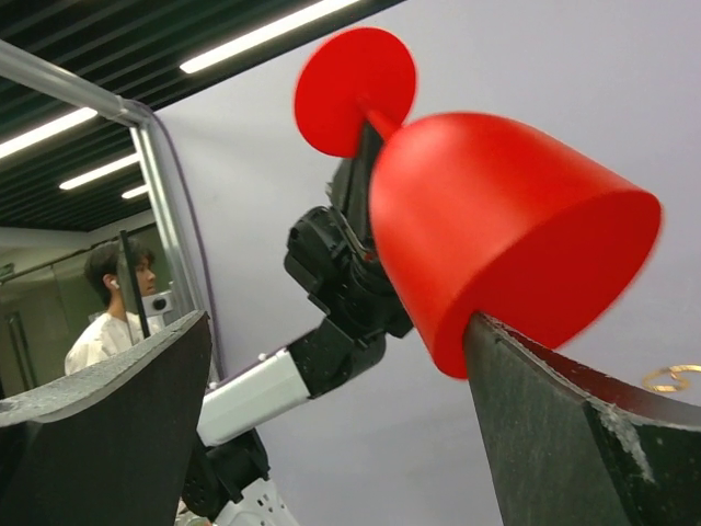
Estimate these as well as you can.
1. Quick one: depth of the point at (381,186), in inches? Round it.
7 in.
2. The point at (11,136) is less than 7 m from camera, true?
Yes.
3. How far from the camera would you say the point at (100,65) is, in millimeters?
2808 mm.
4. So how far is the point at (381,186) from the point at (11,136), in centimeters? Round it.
396 cm.
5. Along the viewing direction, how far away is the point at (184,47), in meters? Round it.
2.90 m.
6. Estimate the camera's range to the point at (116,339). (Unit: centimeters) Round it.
144 cm.
